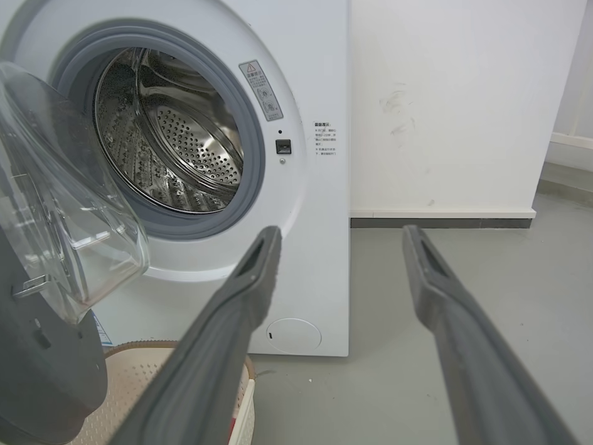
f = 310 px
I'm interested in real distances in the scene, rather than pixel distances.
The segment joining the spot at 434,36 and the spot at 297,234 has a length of 29.0 inches.
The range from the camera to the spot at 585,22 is 40.6 inches.
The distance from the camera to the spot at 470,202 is 41.0 inches.
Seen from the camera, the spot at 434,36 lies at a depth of 32.6 inches.
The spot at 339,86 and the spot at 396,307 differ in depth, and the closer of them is the spot at 339,86.
